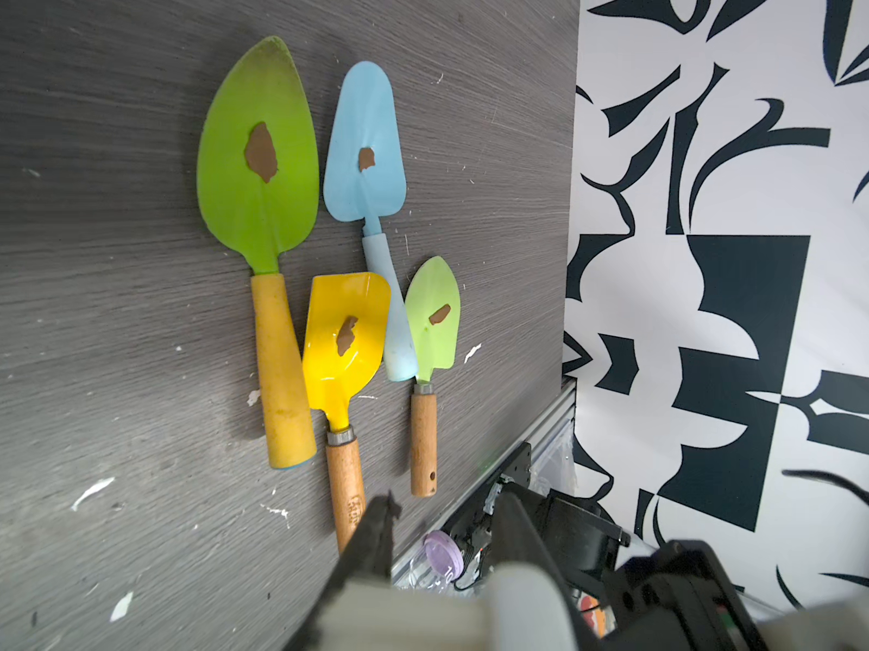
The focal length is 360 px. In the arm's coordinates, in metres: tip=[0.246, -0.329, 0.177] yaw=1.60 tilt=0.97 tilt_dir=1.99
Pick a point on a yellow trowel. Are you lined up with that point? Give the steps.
Yellow trowel: pixel (345, 335)
Going straight down, the gripper lands at: (195, 389)
Error right in the image ≈ 0.085 m
Error up in the image ≈ 0.015 m
Image right, in the arm's axes = (cos(yaw), sin(yaw)) = (cos(1.60), sin(1.60)) = (-0.029, 1.000)
Image up, in the arm's axes = (-sin(yaw), cos(yaw)) = (-1.000, -0.029)
Move = error right * image right + error up * image up = 0.085 * (-0.029, 1.000) + 0.015 * (-1.000, -0.029) = (-0.017, 0.085) m
Target = tip + move = (0.246, -0.329) + (-0.017, 0.085) = (0.229, -0.244) m
Distance to move = sqrt((-0.017)^2 + 0.085^2) = 0.087 m
Lined up (within 0.02 m)? 0.087 >= 0.02, so no
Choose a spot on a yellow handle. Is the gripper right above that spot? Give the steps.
Yellow handle: pixel (283, 389)
Going straight down, the gripper lands at: (195, 389)
Error right in the image ≈ 0.031 m
Error up in the image ≈ -0.003 m
Image right, in the arm's axes = (cos(yaw), sin(yaw)) = (cos(1.60), sin(1.60)) = (-0.029, 1.000)
Image up, in the arm's axes = (-sin(yaw), cos(yaw)) = (-1.000, -0.029)
Move = error right * image right + error up * image up = 0.031 * (-0.029, 1.000) + (-0.003) * (-1.000, -0.029) = (0.002, 0.031) m
Target = tip + move = (0.246, -0.329) + (0.002, 0.031) = (0.248, -0.298) m
Distance to move = sqrt(0.002^2 + 0.031^2) = 0.031 m
Lined up (within 0.02 m)? 0.031 >= 0.02, so no
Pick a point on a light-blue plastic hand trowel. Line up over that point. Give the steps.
Light-blue plastic hand trowel: pixel (363, 186)
Going straight down, the gripper lands at: (195, 389)
Error right in the image ≈ 0.107 m
Error up in the image ≈ 0.108 m
Image right, in the arm's axes = (cos(yaw), sin(yaw)) = (cos(1.60), sin(1.60)) = (-0.029, 1.000)
Image up, in the arm's axes = (-sin(yaw), cos(yaw)) = (-1.000, -0.029)
Move = error right * image right + error up * image up = 0.107 * (-0.029, 1.000) + 0.108 * (-1.000, -0.029) = (-0.111, 0.104) m
Target = tip + move = (0.246, -0.329) + (-0.111, 0.104) = (0.135, -0.225) m
Distance to move = sqrt((-0.111)^2 + 0.104^2) = 0.152 m
Lined up before moving (within 0.02 m)? 0.152 >= 0.02, so no
